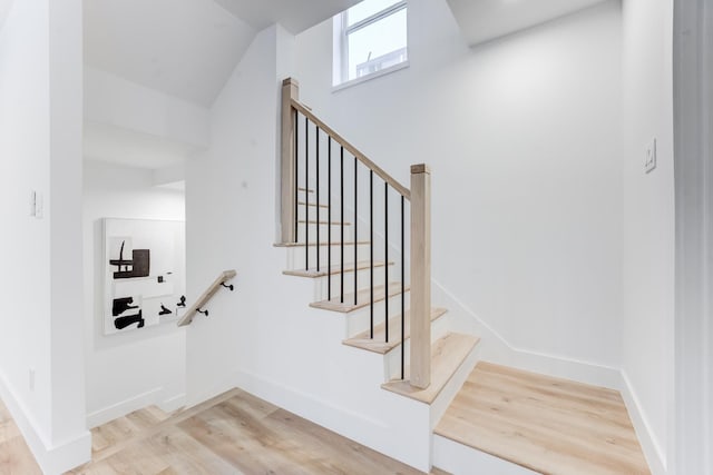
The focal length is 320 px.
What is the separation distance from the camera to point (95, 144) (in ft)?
8.95

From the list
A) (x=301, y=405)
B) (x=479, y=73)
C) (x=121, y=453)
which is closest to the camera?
(x=121, y=453)

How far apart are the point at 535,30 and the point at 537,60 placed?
0.70 feet

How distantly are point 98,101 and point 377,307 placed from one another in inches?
91.1

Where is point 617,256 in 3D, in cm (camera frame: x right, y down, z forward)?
(163, 12, 202)

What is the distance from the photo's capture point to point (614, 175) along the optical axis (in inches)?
79.5

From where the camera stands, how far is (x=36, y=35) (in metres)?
1.59

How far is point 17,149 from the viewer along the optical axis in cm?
187

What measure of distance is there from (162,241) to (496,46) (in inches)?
160

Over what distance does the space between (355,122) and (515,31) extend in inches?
58.2

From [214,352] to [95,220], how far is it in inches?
82.4

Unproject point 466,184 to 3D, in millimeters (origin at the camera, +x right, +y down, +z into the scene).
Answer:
(865, -421, 2551)

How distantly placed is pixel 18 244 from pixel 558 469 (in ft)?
9.82

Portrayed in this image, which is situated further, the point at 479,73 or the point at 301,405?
the point at 479,73

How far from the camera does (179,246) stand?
13.6 feet

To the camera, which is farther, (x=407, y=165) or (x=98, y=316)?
(x=98, y=316)

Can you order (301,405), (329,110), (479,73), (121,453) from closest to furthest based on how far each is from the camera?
(121,453)
(301,405)
(479,73)
(329,110)

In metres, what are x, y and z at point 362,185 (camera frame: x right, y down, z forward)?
(0.06, -0.51, 3.17)

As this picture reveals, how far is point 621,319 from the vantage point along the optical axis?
6.59 feet

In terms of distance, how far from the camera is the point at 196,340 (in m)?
2.83

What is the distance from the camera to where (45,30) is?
4.92ft

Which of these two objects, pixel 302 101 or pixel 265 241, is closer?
pixel 265 241

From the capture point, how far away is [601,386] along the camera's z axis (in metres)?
2.06
